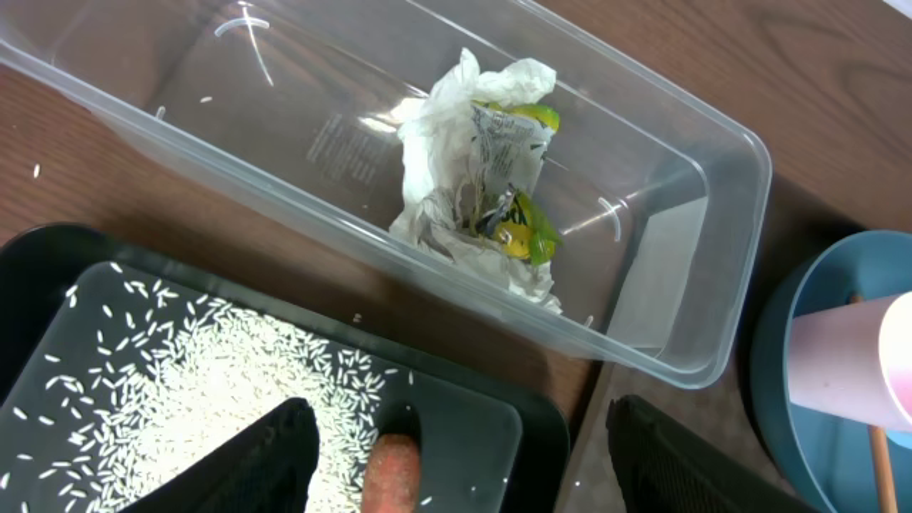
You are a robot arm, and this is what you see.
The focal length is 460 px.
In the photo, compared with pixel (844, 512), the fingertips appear higher.
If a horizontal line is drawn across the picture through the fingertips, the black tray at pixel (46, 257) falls above it.
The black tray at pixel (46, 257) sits 22 centimeters from the gripper's fingertips.
